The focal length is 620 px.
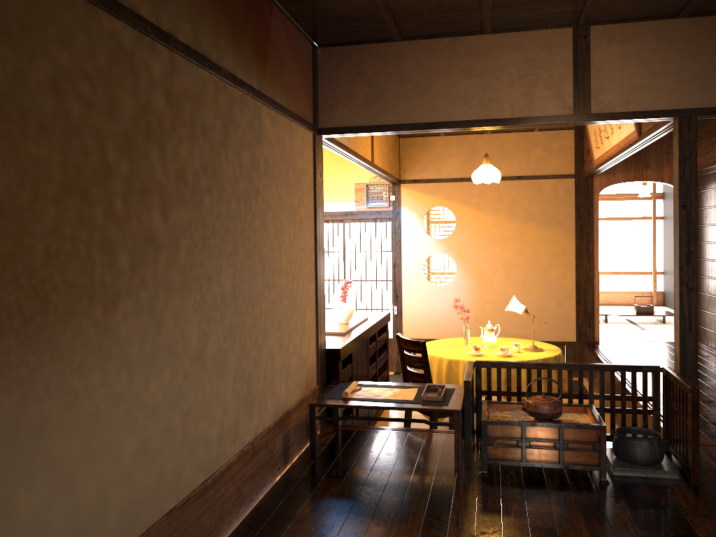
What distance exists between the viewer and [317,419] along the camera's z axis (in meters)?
3.63

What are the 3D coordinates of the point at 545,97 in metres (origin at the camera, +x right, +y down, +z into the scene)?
(1.18, -0.96, 3.90)

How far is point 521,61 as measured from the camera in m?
3.93

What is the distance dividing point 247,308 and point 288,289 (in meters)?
0.62

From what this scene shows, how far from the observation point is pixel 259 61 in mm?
3177

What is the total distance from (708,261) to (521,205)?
214 centimetres

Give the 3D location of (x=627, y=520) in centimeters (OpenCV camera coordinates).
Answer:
(122, 122, 281)

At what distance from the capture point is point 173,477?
229 centimetres

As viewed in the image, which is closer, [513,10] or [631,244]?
[513,10]

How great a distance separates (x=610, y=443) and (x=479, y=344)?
2.23 metres

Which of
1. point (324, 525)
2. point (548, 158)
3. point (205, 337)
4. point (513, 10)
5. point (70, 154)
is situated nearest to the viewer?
point (70, 154)

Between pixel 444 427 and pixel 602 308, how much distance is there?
657 cm

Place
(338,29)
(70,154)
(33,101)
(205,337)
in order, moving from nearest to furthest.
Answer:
(33,101) → (70,154) → (205,337) → (338,29)

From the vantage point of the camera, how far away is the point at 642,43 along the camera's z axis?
3777 millimetres

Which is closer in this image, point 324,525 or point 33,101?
point 33,101

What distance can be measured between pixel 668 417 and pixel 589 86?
2.04m

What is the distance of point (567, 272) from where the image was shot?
7604 millimetres

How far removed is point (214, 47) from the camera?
105 inches

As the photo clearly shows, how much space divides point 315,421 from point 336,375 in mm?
741

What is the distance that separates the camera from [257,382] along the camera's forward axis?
10.2 ft

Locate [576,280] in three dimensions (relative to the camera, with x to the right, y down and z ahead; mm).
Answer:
(2670, 369, 7574)

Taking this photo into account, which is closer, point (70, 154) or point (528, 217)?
point (70, 154)

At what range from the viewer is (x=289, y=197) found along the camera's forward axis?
3641mm
